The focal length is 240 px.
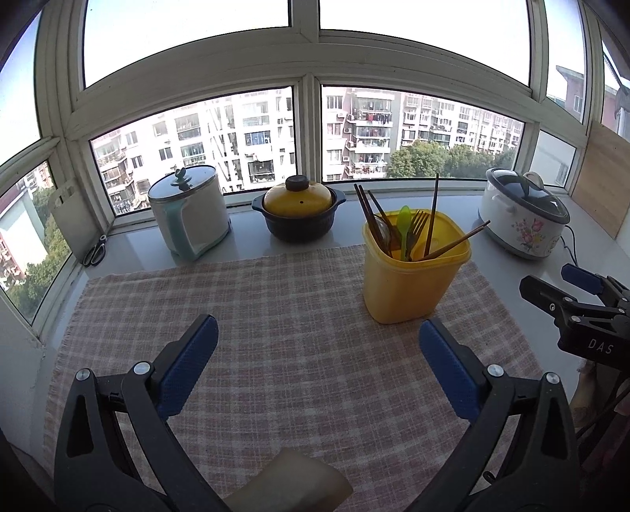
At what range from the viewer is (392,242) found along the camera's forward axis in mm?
347

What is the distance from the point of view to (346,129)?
593 mm

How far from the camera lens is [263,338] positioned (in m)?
0.341

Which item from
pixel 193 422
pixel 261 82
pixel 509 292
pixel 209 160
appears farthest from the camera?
pixel 209 160

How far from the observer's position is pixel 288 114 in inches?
21.34

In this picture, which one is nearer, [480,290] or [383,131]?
[480,290]

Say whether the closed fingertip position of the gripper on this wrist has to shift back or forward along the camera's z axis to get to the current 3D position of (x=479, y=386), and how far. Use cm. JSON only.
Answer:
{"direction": "back", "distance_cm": 7.4}

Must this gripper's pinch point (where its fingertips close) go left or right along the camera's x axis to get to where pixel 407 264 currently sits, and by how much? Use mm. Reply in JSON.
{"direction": "right", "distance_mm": 103}

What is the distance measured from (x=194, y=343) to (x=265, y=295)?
32.6cm

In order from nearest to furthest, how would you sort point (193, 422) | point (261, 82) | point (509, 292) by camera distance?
point (193, 422), point (509, 292), point (261, 82)

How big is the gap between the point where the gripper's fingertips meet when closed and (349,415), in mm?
215

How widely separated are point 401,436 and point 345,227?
441 millimetres

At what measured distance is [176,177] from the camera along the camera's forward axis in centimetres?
47.2

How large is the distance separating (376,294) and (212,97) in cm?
56.4

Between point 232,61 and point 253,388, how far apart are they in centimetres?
61.0

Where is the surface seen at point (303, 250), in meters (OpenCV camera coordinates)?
(-0.025, 0.004, 0.495)

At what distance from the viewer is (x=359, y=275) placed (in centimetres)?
43.8

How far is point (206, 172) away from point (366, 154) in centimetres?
43.7

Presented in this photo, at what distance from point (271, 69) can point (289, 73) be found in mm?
43

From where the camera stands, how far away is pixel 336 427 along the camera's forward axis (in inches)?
9.36

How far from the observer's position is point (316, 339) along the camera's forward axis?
0.340 meters

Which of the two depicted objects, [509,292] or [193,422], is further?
[509,292]

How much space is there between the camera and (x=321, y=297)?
0.400 metres

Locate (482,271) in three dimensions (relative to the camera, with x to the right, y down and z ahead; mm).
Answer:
(353, 48, 427)

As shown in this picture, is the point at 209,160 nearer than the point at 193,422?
No

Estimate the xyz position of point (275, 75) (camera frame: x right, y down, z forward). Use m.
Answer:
(-0.088, -0.378, 0.428)

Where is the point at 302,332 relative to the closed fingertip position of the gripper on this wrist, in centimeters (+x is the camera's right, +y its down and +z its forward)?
(-1.9, 9.2, 22.0)
